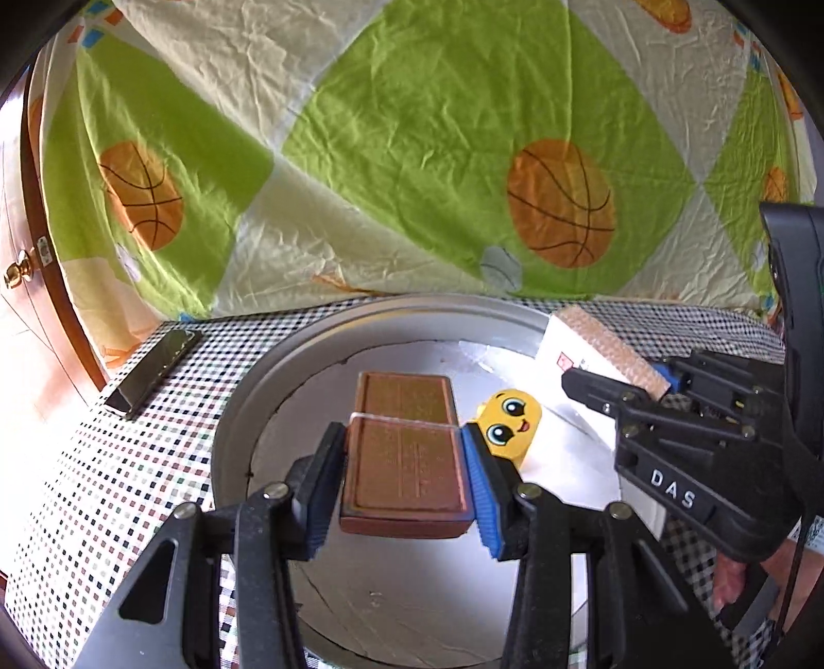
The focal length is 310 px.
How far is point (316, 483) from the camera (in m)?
0.079
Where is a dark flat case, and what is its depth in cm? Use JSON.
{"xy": [155, 372], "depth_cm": 29.2}
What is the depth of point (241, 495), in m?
0.164
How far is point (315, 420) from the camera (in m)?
0.231
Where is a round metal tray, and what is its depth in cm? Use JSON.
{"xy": [232, 427], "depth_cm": 17.2}
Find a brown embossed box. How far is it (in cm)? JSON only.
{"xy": [405, 479], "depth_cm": 9.6}
